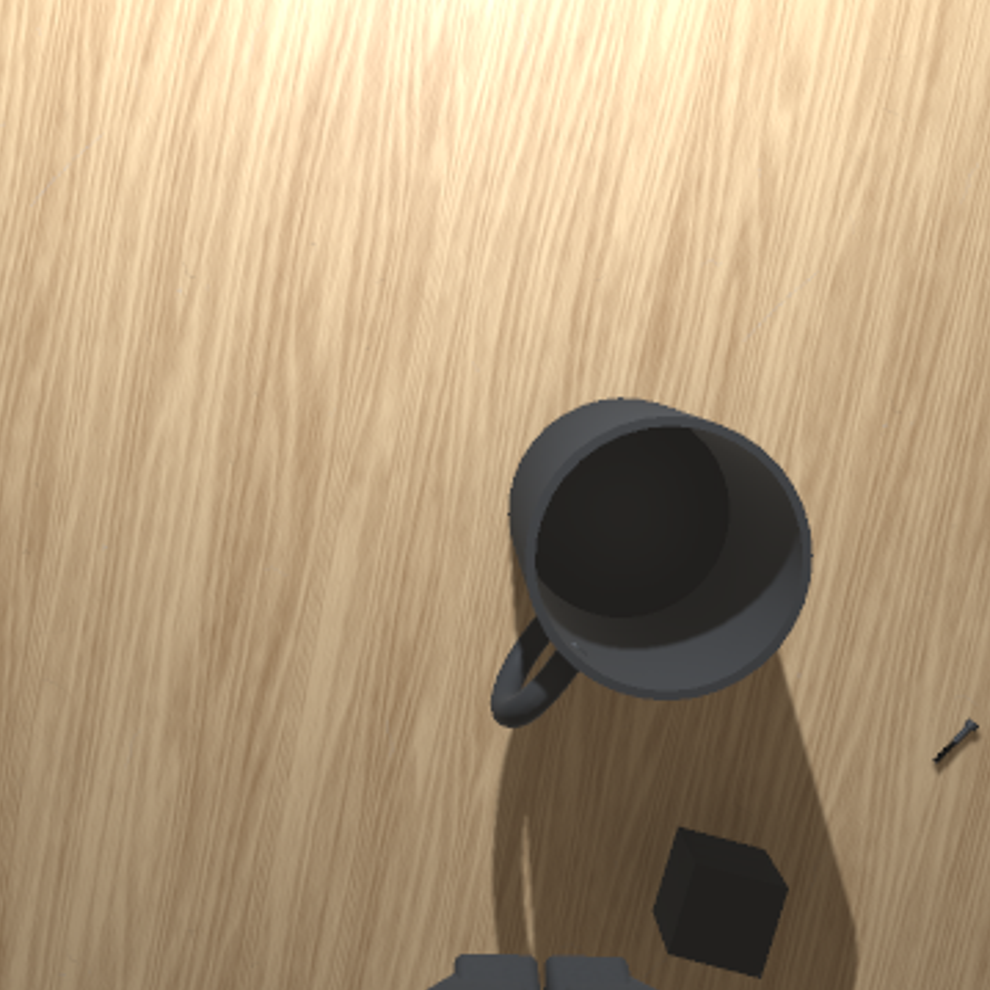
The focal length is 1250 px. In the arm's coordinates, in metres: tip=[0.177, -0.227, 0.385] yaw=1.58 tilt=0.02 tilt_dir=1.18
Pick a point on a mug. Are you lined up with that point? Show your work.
Mug: pixel (649, 558)
Spot straight below the gripper: (472, 524)
Offset right in the image ≈ 0.067 m
Offset up in the image ≈ -0.012 m
Image right, in the arm's axes = (cos(yaw), sin(yaw)) = (cos(1.58), sin(1.58)) = (-0.009, 1.000)
Image up, in the arm's axes = (-sin(yaw), cos(yaw)) = (-1.000, -0.009)
Move = offset right * image right + offset up * image up = 0.067 * (-0.009, 1.000) + (-0.012) * (-1.000, -0.009) = (0.011, 0.067) m
Goal = tip + move = (0.177, -0.227) + (0.011, 0.067) = (0.188, -0.160) m
Distance to move = sqrt(0.011^2 + 0.067^2) = 0.068 m
Lined up (within 0.02 m)? 0.068 >= 0.02, so no
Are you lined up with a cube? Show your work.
Cube: pixel (718, 903)
Spot straight below the gripper: (472, 524)
Offset right in the image ≈ 0.090 m
Offset up in the image ≈ -0.131 m
Image right, in the arm's axes = (cos(yaw), sin(yaw)) = (cos(1.58), sin(1.58)) = (-0.009, 1.000)
Image up, in the arm's axes = (-sin(yaw), cos(yaw)) = (-1.000, -0.009)
Move = offset right * image right + offset up * image up = 0.090 * (-0.009, 1.000) + (-0.131) * (-1.000, -0.009) = (0.130, 0.091) m
Goal = tip + move = (0.177, -0.227) + (0.130, 0.091) = (0.307, -0.136) m
Distance to move = sqrt(0.130^2 + 0.091^2) = 0.159 m
Lined up (within 0.02 m)? 0.159 >= 0.02, so no
